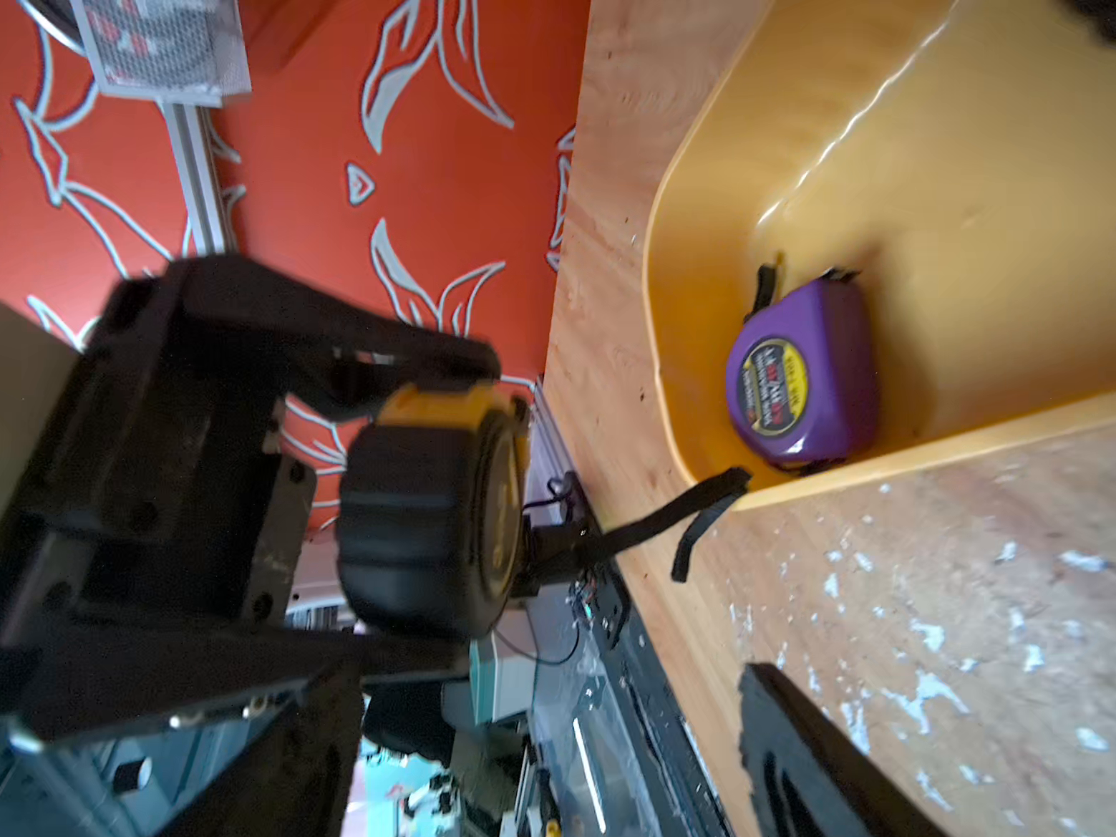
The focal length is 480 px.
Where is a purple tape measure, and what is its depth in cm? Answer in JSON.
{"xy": [802, 371], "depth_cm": 20.3}
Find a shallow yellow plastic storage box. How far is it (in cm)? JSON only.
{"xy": [926, 144], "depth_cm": 18.5}
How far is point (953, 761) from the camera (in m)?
0.181
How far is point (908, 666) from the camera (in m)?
0.197
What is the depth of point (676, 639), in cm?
37.6
